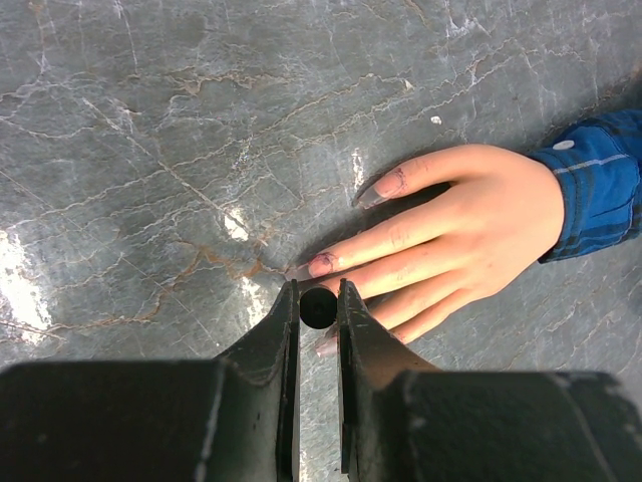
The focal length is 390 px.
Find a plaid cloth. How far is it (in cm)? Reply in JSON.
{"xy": [594, 160], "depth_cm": 23.1}
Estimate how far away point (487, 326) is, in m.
0.28
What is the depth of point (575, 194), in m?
0.23
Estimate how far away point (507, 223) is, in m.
0.21
